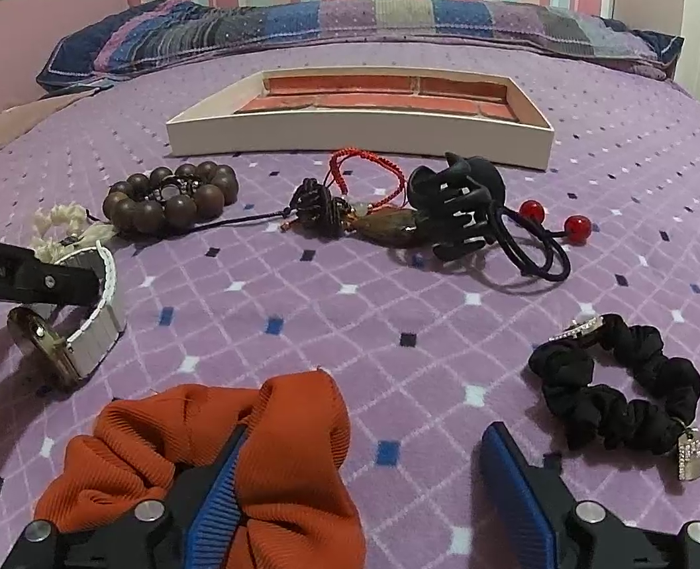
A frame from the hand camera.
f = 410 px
> Determine the distance from point (564, 224) to point (577, 520).
(A) 20 cm (B) 36 cm
A
> If I'm looking through this camera, how far away is point (570, 289)?
(A) 17 cm (B) 49 cm (C) 29 cm
A
> depth from camera for point (63, 178)
(A) 6 cm (B) 20 cm (C) 37 cm (D) 11 cm
C
> Give me the range from the camera to point (173, 552).
(A) 2 cm (B) 4 cm (C) 6 cm (D) 9 cm
C
> So how far away from us is point (564, 224) in this picture?
(A) 22 cm (B) 38 cm
A
> Find the depth of point (202, 36).
(A) 107 cm (B) 32 cm (C) 58 cm (D) 17 cm
A
